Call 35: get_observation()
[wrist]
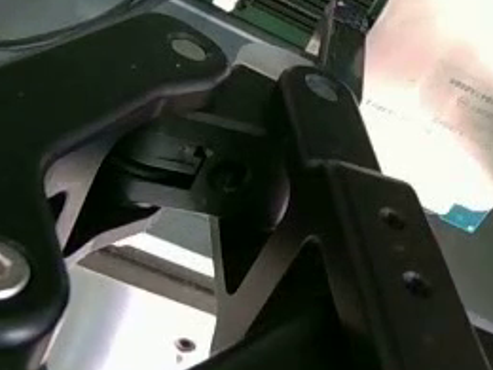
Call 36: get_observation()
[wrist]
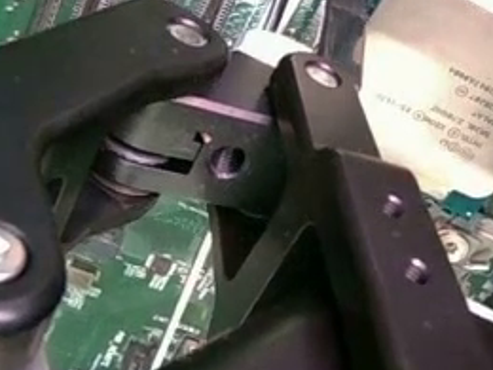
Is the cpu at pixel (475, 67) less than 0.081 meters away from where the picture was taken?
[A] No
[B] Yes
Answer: A
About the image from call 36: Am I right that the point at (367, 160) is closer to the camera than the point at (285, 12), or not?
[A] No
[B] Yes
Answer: B
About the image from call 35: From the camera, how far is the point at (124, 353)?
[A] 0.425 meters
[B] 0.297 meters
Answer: A
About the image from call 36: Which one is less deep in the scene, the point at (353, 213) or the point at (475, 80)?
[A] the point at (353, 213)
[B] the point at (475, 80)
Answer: A
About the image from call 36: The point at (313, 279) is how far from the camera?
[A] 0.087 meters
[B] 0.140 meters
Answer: A
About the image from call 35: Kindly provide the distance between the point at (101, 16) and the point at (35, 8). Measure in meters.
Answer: 0.023 meters
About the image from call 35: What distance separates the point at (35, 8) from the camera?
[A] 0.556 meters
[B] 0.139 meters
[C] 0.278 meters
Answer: C
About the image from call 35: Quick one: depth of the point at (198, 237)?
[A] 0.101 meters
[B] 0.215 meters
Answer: B
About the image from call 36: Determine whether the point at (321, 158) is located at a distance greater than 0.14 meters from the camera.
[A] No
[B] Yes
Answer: A
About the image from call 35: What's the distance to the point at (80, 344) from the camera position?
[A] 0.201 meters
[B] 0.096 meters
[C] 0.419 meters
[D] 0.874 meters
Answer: C
